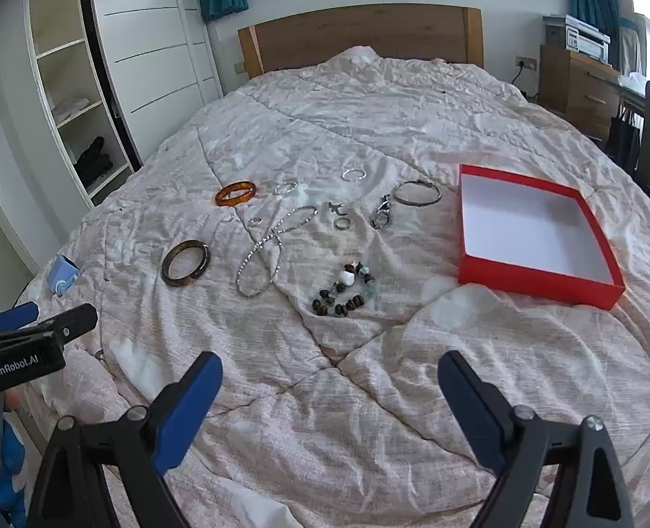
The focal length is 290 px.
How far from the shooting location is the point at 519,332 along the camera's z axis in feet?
0.681

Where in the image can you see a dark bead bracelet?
(346,291)

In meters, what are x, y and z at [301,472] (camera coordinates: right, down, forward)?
(-0.018, 0.149, 0.164)

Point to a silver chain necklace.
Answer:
(271, 248)

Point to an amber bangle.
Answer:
[236,193]

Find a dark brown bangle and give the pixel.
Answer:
(184,262)

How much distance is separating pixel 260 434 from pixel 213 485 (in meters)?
0.060

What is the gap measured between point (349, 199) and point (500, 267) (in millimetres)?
230

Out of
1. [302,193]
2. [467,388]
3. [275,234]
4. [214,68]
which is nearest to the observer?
[467,388]

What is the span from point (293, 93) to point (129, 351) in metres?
1.152

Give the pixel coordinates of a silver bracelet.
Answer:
[416, 193]

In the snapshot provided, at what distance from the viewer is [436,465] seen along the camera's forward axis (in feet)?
0.482

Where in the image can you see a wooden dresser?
(576, 83)

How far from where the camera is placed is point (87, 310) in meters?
0.147

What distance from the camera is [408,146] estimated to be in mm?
503

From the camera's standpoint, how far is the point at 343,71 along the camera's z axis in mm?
1154

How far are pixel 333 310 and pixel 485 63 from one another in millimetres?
1989

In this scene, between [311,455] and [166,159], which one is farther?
[166,159]

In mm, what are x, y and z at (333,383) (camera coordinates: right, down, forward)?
(7, 97, 219)

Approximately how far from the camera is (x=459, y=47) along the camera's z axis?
123.7cm

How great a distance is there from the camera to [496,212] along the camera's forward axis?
13.27 inches

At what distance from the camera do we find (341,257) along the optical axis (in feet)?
1.047

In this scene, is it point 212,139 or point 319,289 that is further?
point 212,139
